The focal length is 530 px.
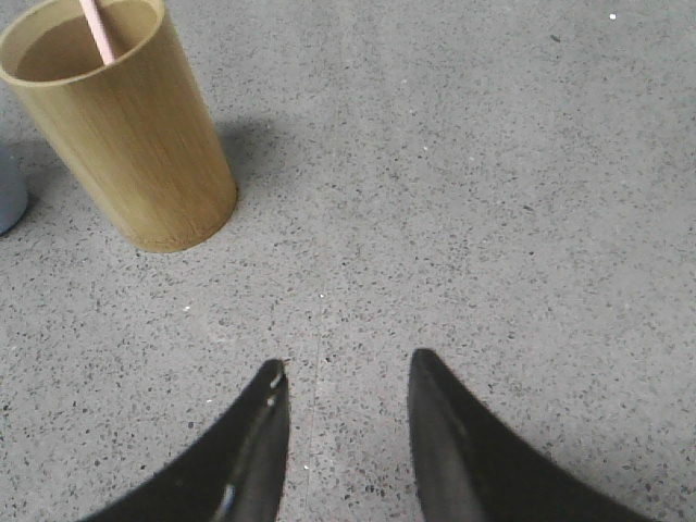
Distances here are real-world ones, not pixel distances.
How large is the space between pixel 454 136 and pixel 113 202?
8.67 inches

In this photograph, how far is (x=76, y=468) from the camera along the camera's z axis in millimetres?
262

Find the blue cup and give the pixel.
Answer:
(9, 190)

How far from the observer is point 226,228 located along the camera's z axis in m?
0.339

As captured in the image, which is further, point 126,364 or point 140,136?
point 126,364

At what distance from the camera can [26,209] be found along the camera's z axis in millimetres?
367

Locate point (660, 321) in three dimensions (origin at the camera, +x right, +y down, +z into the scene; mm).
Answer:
(161, 37, 276)

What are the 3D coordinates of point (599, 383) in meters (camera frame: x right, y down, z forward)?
(0.123, 0.065, 0.261)

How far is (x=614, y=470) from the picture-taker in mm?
238

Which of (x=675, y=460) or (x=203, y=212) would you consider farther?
(x=203, y=212)

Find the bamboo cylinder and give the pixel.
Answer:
(125,131)

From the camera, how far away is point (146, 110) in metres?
0.253

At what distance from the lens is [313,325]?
0.965 feet

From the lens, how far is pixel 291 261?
0.320m

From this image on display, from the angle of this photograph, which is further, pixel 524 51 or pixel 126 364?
pixel 524 51

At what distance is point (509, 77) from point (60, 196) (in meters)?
0.330

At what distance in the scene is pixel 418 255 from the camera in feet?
1.031

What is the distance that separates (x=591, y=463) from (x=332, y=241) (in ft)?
0.578

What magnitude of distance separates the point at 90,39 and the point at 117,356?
0.560 feet
